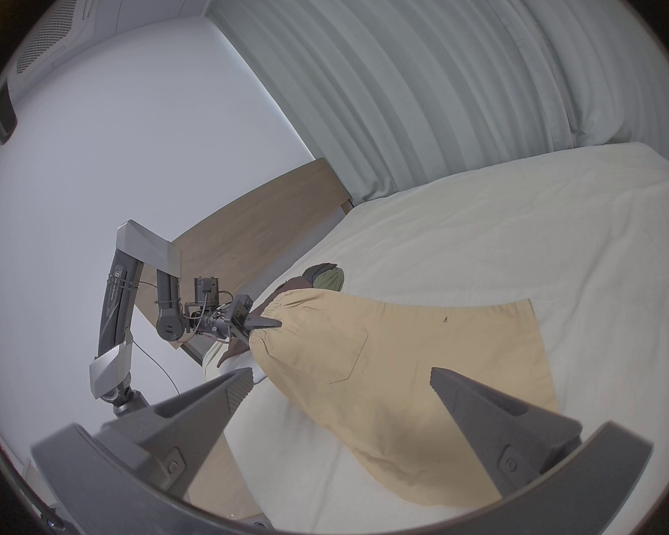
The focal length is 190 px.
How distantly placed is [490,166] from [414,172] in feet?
1.548

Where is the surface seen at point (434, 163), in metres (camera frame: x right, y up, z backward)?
(0.595, 0.632, -1.007)

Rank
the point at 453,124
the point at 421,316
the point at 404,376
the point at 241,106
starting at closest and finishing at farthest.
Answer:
the point at 404,376 → the point at 421,316 → the point at 453,124 → the point at 241,106

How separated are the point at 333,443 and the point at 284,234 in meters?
1.066

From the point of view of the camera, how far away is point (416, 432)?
0.565 feet

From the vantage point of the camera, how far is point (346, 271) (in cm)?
67.3

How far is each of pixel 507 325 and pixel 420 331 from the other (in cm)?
13.5

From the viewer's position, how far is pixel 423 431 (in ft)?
0.555

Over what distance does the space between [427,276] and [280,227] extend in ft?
3.044

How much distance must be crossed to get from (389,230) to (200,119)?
1.317 m

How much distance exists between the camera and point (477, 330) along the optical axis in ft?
0.772

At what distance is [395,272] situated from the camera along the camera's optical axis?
504mm

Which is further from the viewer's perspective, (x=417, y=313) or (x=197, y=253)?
(x=197, y=253)

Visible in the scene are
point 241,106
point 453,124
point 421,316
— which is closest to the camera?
point 421,316

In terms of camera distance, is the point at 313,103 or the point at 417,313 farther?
the point at 313,103

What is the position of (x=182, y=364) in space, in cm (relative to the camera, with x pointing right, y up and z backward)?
(-73.8, -46.1, -72.9)

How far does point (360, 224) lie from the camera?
1028 mm

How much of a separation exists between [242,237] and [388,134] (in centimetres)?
107.0

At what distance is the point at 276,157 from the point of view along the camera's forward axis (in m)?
1.224

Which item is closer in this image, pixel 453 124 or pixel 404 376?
pixel 404 376

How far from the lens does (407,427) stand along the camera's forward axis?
18.3 centimetres

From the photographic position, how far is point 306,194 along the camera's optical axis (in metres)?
1.271

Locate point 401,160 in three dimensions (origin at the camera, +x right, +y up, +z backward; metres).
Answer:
(0.428, 0.694, -1.131)
